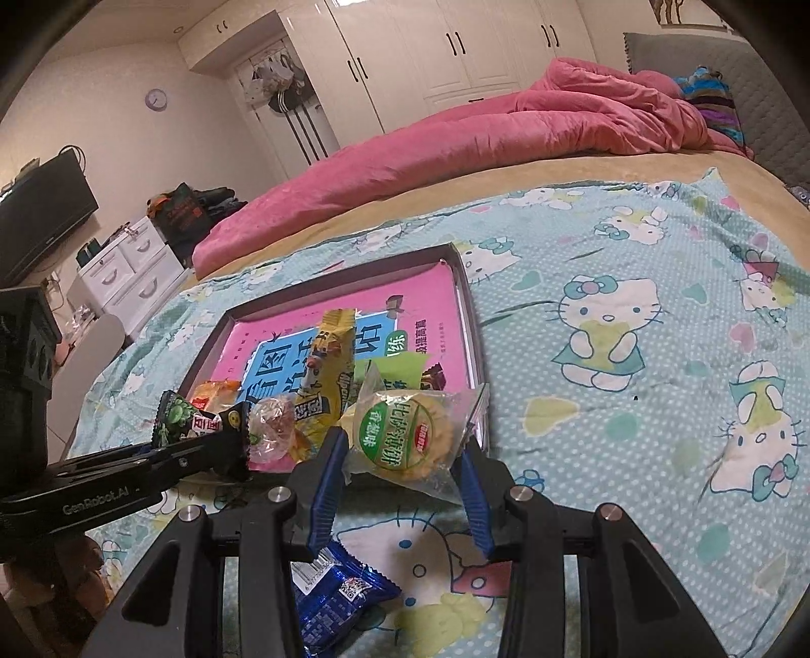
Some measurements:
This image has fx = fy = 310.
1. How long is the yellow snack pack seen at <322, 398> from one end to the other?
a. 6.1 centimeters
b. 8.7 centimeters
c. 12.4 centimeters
b. 8.7 centimeters
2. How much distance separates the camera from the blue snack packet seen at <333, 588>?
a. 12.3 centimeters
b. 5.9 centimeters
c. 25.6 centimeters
a. 12.3 centimeters
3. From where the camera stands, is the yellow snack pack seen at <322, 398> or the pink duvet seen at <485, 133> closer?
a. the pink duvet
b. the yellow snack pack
b. the yellow snack pack
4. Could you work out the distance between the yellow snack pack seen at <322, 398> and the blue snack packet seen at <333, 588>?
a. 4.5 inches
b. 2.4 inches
a. 4.5 inches
